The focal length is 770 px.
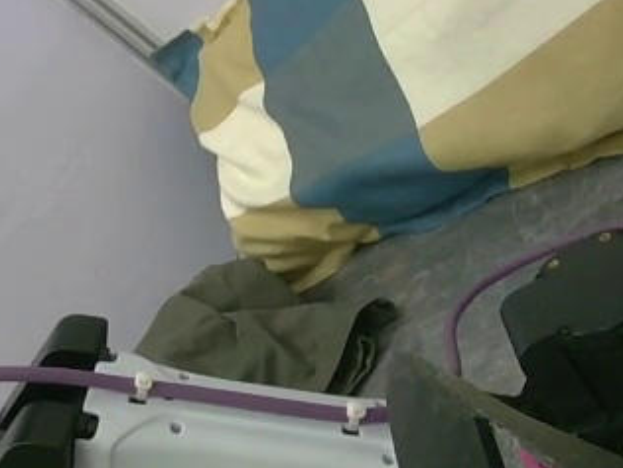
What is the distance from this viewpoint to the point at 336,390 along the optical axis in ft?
2.279

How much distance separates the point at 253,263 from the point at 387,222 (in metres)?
0.141

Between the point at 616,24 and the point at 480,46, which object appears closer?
the point at 616,24

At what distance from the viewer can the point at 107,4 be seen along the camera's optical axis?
1031 millimetres

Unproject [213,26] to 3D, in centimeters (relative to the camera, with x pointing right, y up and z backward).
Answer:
(-12.1, 25.4, -94.9)

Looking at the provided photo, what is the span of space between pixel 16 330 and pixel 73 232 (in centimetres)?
14.7

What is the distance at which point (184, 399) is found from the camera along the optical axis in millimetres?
344

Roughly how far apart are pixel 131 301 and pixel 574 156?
0.564 metres

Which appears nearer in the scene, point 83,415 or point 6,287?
point 83,415

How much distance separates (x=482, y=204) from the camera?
73.0 centimetres

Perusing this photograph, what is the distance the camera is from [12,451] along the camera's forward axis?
299 millimetres

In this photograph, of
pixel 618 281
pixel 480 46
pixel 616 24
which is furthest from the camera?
pixel 480 46

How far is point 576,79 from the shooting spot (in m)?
0.579

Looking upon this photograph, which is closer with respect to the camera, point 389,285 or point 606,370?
point 606,370

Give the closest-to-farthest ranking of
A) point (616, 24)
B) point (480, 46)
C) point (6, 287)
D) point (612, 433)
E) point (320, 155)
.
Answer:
1. point (612, 433)
2. point (616, 24)
3. point (480, 46)
4. point (320, 155)
5. point (6, 287)

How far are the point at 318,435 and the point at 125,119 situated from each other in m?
0.774

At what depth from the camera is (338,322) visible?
2.314ft

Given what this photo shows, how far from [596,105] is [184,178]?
60.7cm

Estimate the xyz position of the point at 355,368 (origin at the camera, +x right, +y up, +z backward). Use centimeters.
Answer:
(3.7, -11.9, -69.3)

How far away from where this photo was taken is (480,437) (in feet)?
0.353

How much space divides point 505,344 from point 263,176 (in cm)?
33.9

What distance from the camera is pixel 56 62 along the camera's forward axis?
99.1cm

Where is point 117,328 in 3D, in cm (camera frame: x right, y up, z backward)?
(-24.7, -12.0, -95.4)
